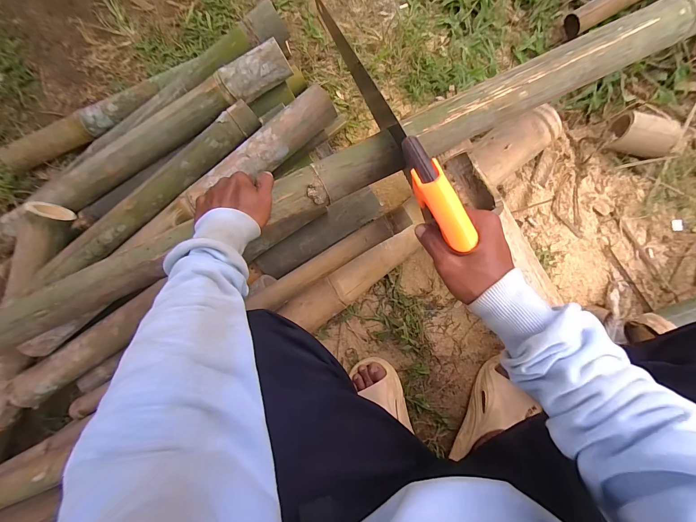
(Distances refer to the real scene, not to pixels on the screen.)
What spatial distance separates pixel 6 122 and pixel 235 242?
80.3 centimetres

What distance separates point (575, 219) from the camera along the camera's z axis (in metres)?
0.61

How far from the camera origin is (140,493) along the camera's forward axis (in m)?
0.20

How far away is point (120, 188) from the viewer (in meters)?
0.61

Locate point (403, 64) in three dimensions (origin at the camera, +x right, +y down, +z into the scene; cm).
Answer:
(11.3, -39.8, 63.8)

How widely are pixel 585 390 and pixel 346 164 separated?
0.34 m

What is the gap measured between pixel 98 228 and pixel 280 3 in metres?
0.60

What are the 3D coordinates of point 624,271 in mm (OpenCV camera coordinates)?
(517, 20, 587)

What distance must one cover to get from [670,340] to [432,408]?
1.296 feet

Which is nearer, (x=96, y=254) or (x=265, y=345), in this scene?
(x=265, y=345)

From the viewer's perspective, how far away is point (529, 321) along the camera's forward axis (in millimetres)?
273

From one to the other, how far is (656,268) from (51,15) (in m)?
1.39

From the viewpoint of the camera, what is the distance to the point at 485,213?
302 mm

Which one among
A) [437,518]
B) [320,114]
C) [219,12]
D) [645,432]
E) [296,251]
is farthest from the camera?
[219,12]

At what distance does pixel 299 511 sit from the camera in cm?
31.7

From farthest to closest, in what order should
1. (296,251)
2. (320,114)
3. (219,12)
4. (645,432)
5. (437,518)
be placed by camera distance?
1. (219,12)
2. (296,251)
3. (320,114)
4. (437,518)
5. (645,432)

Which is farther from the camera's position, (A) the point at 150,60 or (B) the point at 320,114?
(A) the point at 150,60

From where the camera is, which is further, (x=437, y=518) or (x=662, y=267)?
(x=662, y=267)

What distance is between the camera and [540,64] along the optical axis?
1.318 ft

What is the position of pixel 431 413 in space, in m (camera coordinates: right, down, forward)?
(0.166, 0.301, 0.622)

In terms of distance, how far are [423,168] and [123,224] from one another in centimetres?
49.6

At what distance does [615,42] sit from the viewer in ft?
1.33

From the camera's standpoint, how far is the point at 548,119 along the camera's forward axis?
0.54 meters
